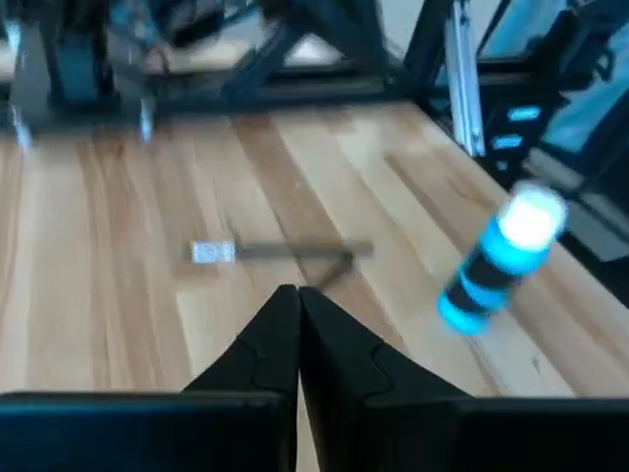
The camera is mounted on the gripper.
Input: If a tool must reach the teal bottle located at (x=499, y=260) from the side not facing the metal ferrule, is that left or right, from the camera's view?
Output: right
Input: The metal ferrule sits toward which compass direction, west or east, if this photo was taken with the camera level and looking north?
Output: west
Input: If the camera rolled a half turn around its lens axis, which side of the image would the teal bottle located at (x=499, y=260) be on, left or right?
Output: left
